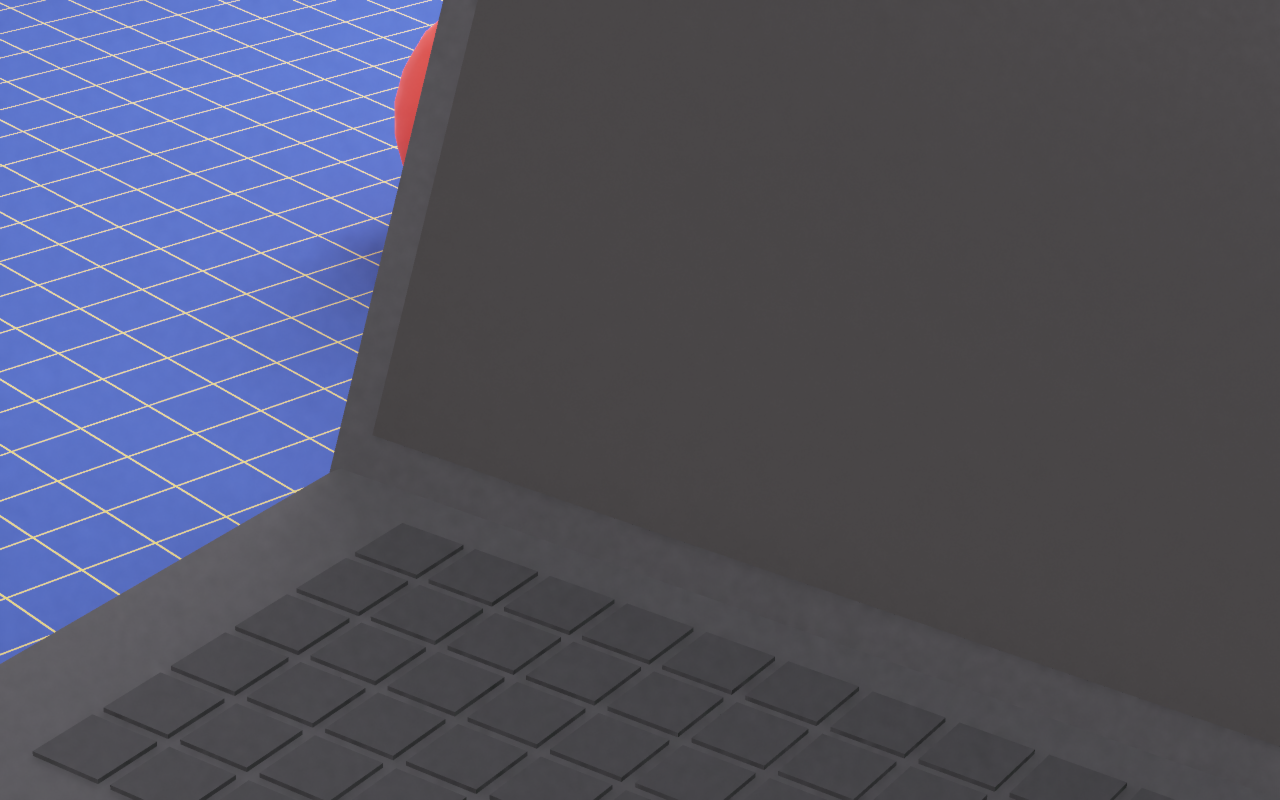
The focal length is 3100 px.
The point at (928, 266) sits 608 mm from the camera.
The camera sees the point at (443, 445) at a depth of 663 mm.
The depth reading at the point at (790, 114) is 624 mm.
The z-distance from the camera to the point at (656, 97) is 639 mm.
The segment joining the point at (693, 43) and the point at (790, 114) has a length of 27 mm.
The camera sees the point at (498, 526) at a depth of 655 mm.
